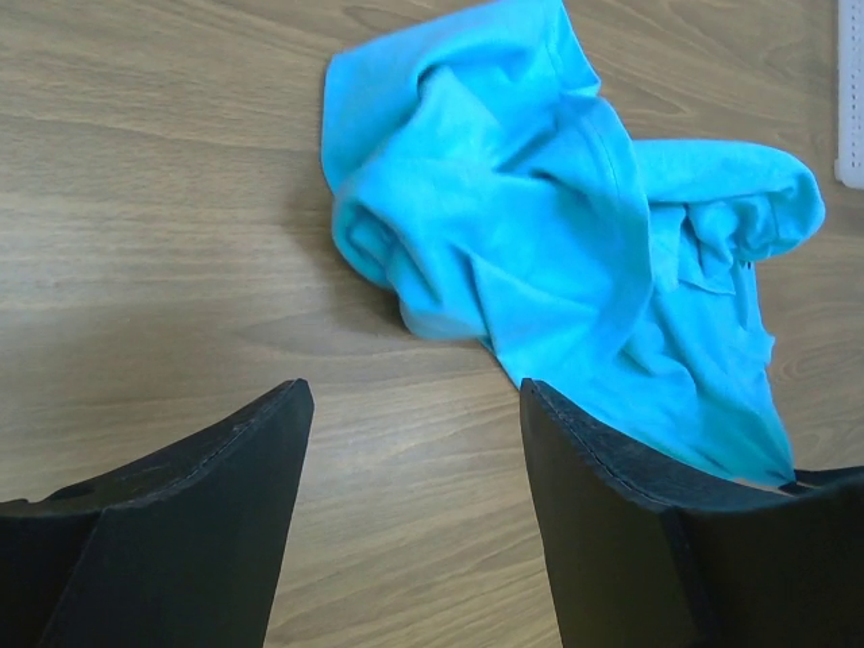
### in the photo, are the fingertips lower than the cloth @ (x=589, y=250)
yes

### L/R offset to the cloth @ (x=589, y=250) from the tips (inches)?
3.3 inches right

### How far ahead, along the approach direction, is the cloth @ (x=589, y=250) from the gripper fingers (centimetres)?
11.9 centimetres

